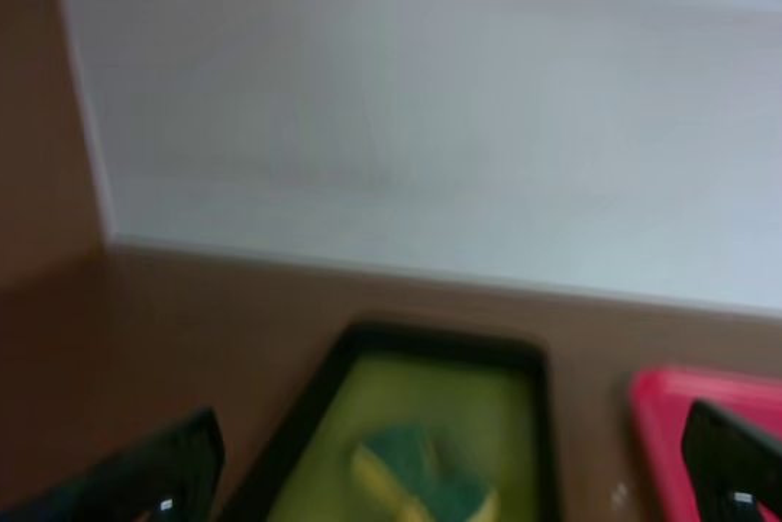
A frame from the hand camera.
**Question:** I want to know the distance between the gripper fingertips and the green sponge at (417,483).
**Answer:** about 229 mm

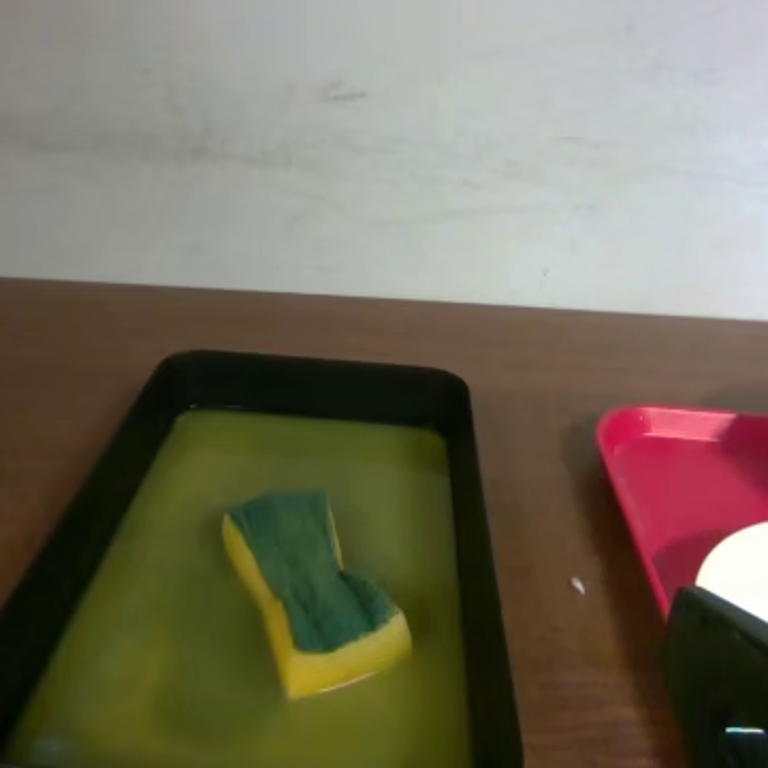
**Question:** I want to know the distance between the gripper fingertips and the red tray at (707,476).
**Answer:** about 388 mm

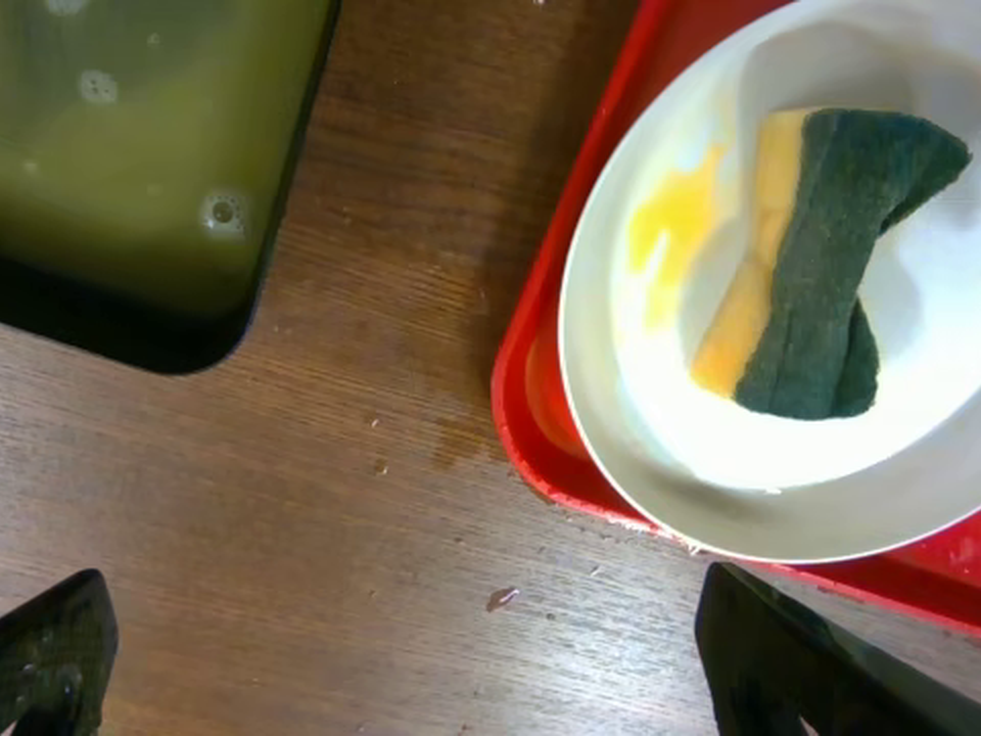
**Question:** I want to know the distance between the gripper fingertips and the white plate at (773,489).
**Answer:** about 210 mm

